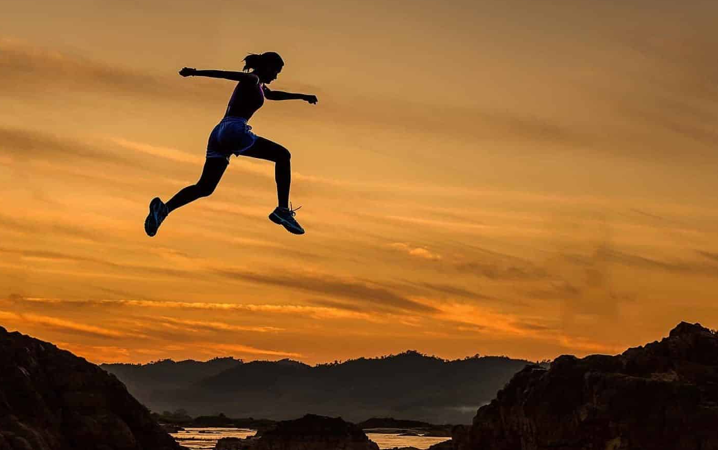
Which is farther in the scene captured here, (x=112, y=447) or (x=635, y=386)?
(x=635, y=386)

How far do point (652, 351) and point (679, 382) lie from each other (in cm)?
181

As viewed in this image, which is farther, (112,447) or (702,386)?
(702,386)

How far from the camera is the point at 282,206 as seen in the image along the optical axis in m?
21.0

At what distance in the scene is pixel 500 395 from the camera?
37.1 m

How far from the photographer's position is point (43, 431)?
1808 cm

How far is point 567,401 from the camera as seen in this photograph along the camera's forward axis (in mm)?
33829

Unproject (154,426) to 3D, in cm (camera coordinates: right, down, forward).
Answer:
(-347, 342, 1991)

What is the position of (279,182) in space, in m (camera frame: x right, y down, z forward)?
(-1.40, -0.75, 20.84)

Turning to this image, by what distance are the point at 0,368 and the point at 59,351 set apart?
1.82m

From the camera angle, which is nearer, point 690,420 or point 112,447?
point 112,447

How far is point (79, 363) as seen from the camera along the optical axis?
1985 cm

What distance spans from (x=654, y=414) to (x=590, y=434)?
218 cm

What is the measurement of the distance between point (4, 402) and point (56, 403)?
4.46ft

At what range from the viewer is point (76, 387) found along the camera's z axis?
63.6 feet

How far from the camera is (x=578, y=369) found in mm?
34263

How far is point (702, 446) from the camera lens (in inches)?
1199

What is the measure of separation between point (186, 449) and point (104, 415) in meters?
2.43

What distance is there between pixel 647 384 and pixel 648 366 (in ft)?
5.10

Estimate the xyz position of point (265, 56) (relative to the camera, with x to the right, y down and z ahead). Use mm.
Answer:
(-1563, -2806, 19653)

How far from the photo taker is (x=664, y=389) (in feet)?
103
